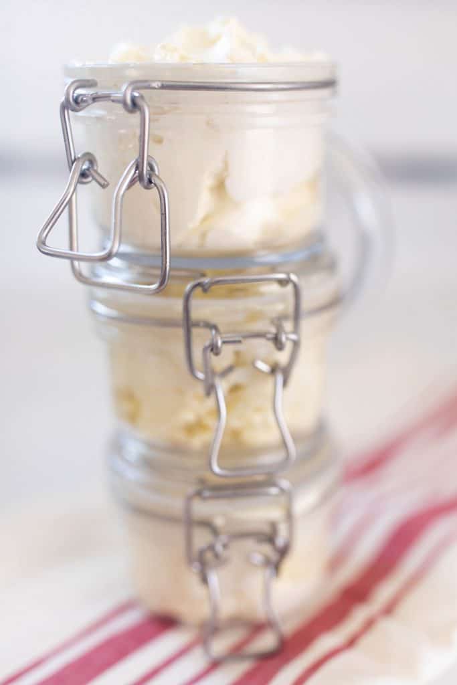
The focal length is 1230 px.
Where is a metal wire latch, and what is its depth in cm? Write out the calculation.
Location: (126, 180)
Edge pixels: (96, 81), (110, 287)
Size in the image = √((110 − 96)² + (287 − 81)²) = 206 px
Physical size ≈ 5.5 cm
Depth = focal length × physical size ÷ size in the image = 1230 × 5.5 ÷ 206 = 32.8 cm
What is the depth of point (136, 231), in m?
0.35
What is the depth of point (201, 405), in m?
0.37
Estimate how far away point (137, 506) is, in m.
0.39
